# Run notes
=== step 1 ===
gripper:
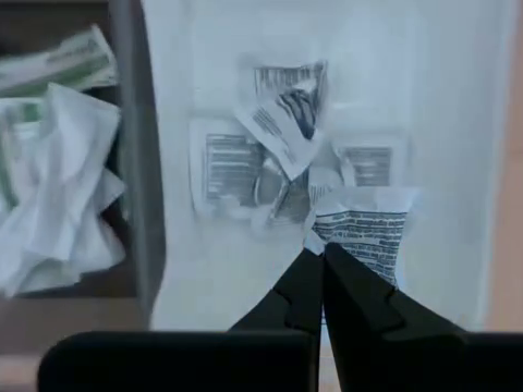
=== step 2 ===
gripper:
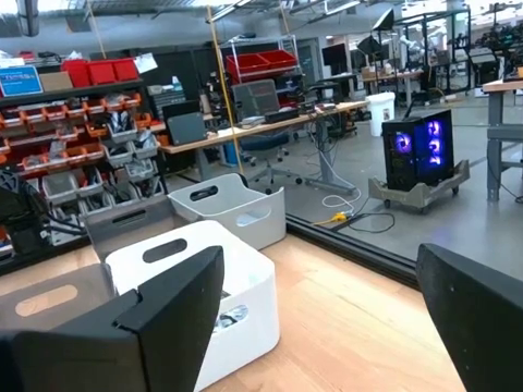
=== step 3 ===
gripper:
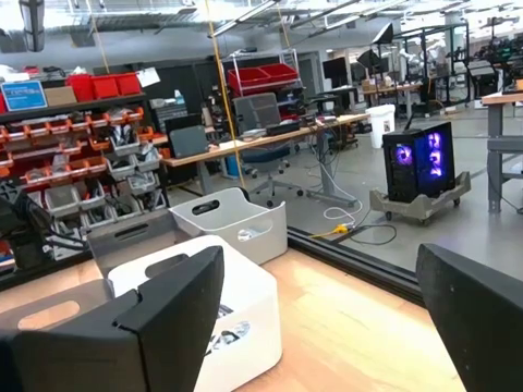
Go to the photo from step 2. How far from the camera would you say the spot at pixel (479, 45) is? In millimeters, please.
Roughly 4004 mm.
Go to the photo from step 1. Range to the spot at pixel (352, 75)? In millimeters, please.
Roughly 193 mm from the viewpoint.
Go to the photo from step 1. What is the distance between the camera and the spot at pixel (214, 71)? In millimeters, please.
Around 197 mm.
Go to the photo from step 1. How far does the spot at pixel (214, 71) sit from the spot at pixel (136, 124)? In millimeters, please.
About 54 mm apart.
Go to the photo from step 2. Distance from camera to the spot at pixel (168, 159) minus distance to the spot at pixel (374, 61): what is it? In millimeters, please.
Around -1437 mm, I think.
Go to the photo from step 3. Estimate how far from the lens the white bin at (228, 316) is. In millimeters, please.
I'd say 305 mm.
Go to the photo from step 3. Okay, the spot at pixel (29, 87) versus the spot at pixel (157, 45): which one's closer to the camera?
The nearer one is the spot at pixel (29, 87).
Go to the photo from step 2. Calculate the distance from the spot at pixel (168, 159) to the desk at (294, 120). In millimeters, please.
That's roughly 1030 mm.
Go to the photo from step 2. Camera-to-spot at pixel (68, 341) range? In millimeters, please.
It's 44 mm away.
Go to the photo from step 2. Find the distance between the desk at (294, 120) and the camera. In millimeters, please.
It's roughly 2676 mm from the lens.
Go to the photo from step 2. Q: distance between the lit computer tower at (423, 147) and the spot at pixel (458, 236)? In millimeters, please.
Looks like 747 mm.
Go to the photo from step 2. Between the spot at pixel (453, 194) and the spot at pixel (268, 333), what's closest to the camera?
Going with the spot at pixel (268, 333).
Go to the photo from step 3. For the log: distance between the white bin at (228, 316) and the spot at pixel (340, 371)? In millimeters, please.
120 mm
